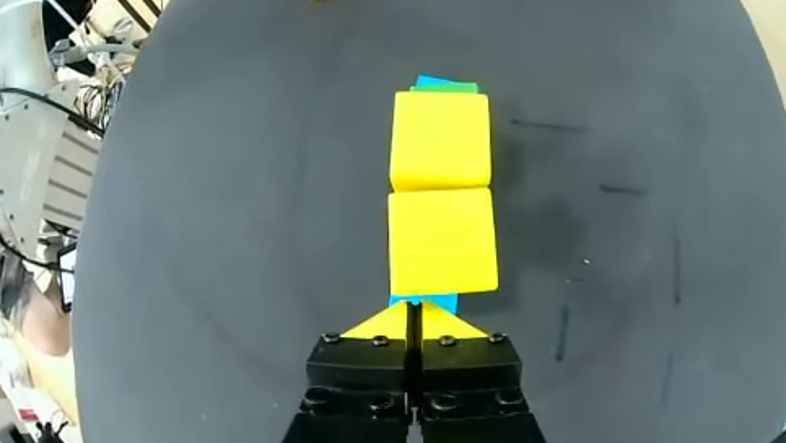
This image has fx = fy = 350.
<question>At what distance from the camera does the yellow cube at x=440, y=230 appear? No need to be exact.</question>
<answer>about 10 centimetres</answer>
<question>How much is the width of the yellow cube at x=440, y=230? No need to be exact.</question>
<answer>about 3 centimetres</answer>
